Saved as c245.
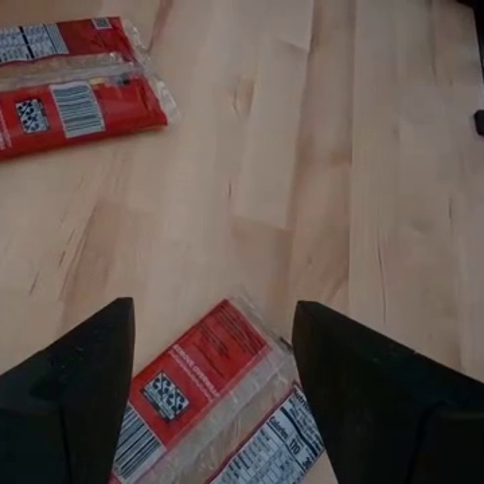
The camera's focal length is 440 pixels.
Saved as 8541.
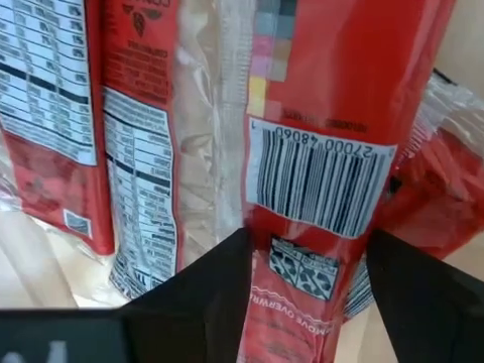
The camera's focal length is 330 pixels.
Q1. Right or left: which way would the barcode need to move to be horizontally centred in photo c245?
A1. right

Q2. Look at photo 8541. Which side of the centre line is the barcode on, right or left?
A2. right

